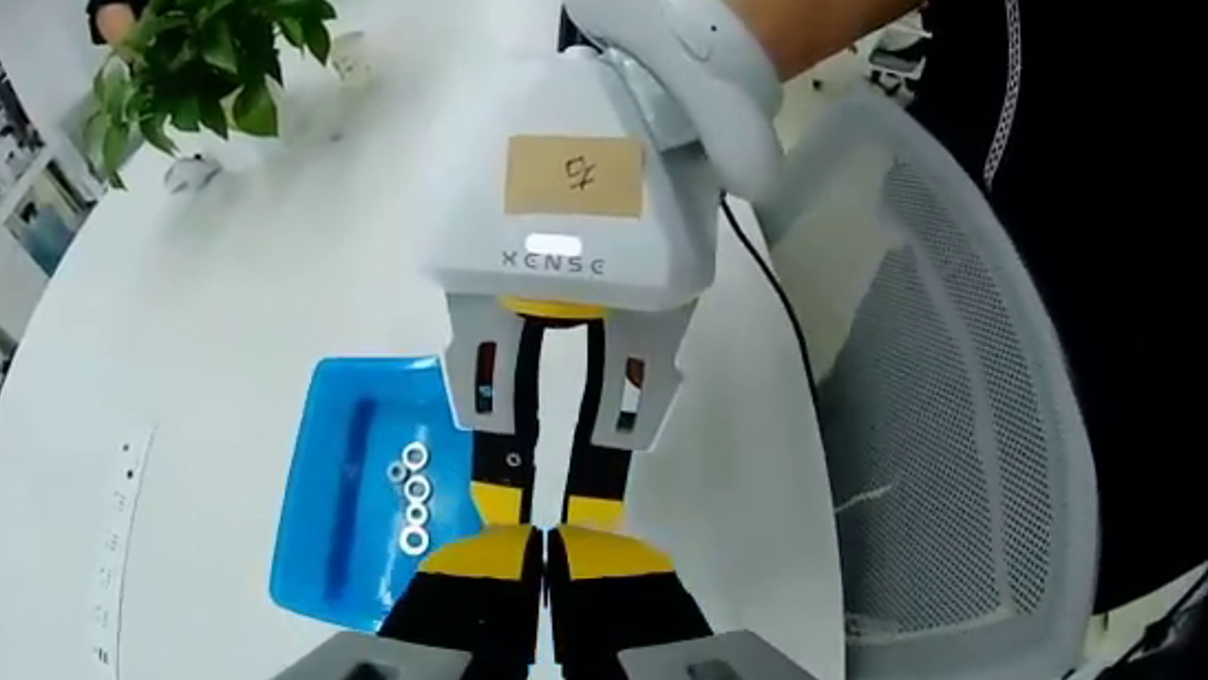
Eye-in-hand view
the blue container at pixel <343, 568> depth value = 25.4 centimetres.
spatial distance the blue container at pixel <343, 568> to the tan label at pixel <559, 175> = 28.9 centimetres.
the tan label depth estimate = 8.3 centimetres.
